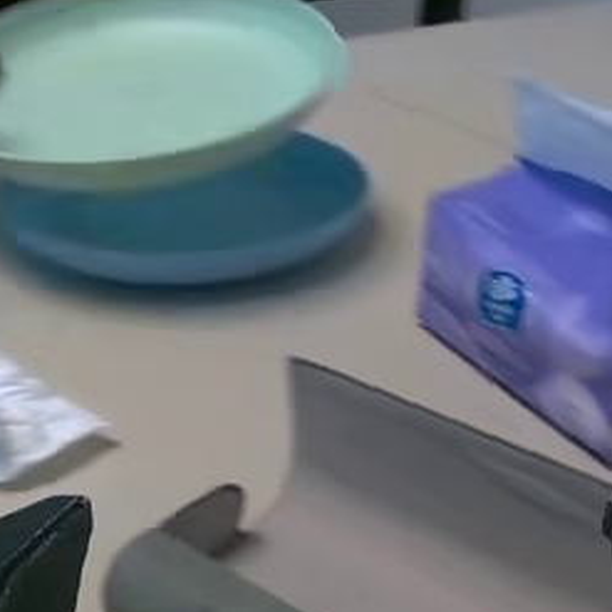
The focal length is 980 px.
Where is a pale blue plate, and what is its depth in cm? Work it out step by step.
Pixel: (184, 214)
Opposite edges: (17, 247), (369, 191)
Size in the image = sqrt((369 - 17)^2 + (247 - 191)^2) = 356 px
Real size: about 17.2 cm
Distance = focal length * real size / size in the image = 980 * 17.2 / 356 = 47.3 cm
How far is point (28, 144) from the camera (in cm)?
44.9
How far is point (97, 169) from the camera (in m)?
0.393
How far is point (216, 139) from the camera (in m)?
0.397
